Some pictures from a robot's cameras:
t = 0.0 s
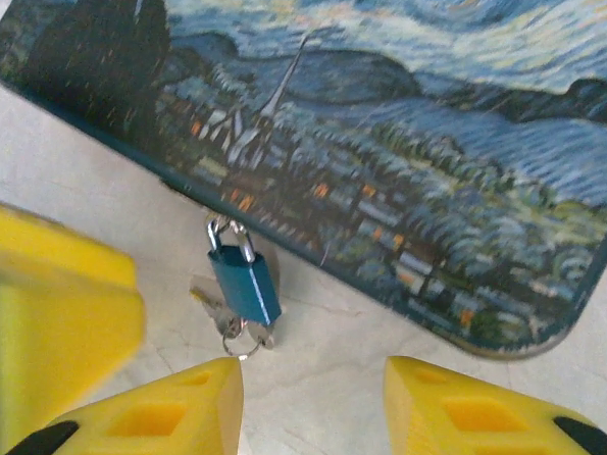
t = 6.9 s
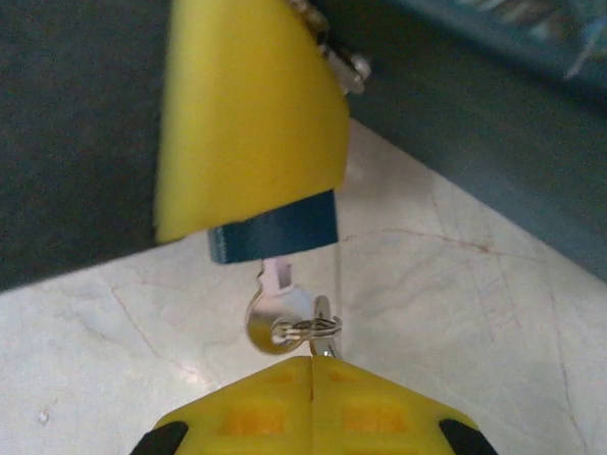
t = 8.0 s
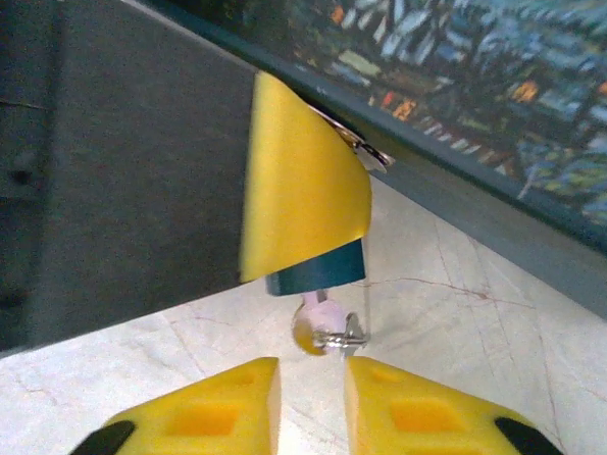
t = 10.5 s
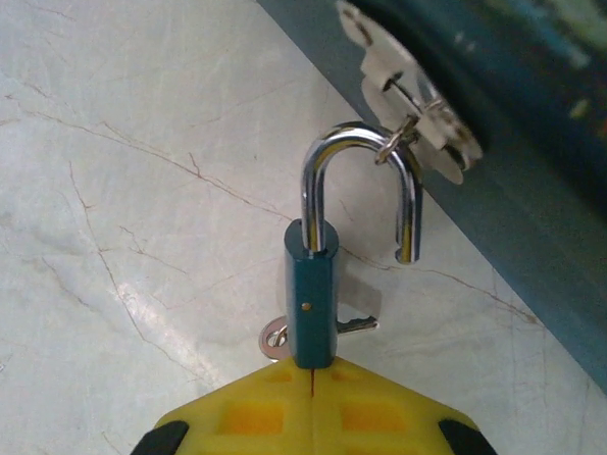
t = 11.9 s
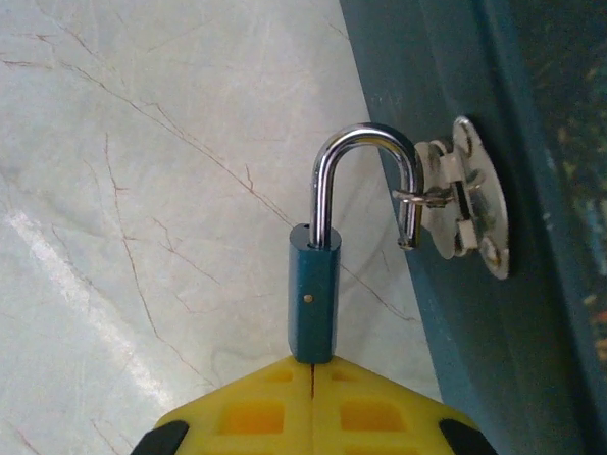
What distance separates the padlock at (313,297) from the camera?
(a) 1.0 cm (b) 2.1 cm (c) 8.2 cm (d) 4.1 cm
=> c
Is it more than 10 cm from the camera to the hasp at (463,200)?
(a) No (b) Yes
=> a
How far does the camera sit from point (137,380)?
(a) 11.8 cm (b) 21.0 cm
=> a
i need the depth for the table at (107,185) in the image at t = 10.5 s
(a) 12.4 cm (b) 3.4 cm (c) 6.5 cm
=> a
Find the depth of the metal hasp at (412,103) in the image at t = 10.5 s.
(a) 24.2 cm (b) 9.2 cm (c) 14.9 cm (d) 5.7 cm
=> d
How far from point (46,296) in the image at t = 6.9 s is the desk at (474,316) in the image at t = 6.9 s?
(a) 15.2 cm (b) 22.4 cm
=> a
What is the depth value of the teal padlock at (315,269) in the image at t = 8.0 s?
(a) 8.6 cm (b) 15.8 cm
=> a
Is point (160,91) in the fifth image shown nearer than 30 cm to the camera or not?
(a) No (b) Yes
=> b
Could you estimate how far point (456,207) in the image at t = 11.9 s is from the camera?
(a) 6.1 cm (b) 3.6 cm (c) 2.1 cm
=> a
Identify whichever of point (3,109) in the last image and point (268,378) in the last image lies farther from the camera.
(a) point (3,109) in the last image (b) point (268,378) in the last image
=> a
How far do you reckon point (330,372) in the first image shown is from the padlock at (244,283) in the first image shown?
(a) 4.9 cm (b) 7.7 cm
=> a
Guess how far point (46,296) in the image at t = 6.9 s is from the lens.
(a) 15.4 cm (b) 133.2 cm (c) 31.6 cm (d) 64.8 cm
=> a
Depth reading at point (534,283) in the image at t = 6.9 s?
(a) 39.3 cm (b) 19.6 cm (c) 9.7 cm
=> c
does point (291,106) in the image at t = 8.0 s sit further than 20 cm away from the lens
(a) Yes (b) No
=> b
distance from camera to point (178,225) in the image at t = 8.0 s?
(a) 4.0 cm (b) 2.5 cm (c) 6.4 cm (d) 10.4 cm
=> c
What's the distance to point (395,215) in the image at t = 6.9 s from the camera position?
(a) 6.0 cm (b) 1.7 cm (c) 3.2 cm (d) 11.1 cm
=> d
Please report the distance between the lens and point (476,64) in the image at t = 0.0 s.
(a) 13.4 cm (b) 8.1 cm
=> b
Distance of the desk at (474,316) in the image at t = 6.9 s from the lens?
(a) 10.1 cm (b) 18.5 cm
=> a
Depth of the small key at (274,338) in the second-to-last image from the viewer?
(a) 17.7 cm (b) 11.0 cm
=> b
